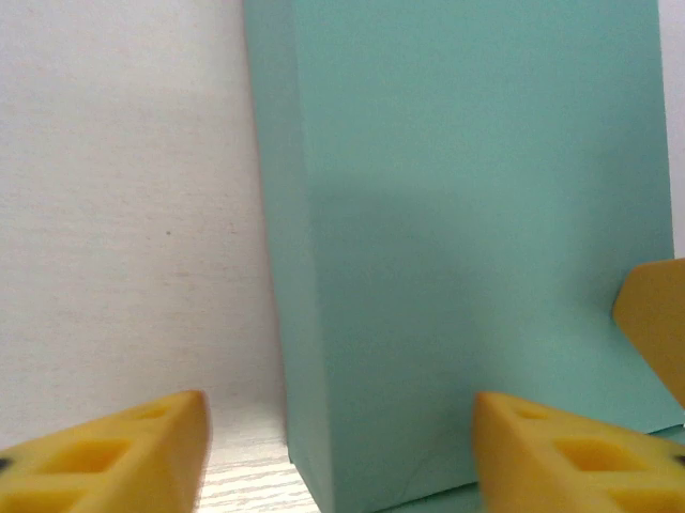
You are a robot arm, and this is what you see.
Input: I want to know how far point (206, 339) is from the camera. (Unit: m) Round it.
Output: 0.12 metres
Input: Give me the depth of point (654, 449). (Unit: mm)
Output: 65 millimetres
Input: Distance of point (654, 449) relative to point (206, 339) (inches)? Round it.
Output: 4 inches
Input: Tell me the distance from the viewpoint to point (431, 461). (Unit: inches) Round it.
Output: 4 inches
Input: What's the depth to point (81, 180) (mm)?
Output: 108 millimetres
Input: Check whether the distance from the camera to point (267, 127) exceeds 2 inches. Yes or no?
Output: Yes
